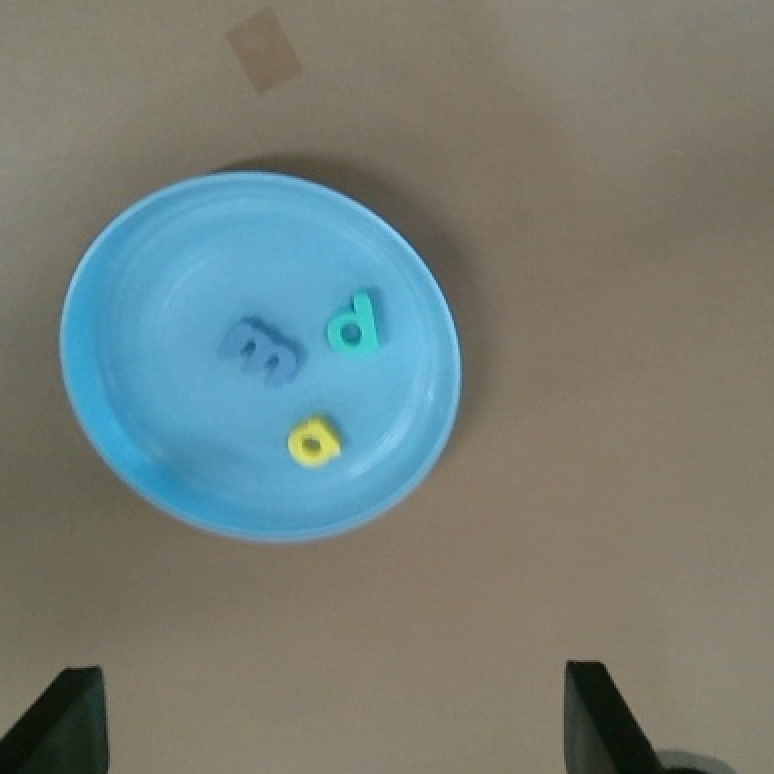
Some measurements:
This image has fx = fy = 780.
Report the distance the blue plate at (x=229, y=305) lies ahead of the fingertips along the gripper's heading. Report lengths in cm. 23.3
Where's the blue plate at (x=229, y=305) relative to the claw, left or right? left
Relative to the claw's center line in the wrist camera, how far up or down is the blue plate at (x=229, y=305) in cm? 8.2 up
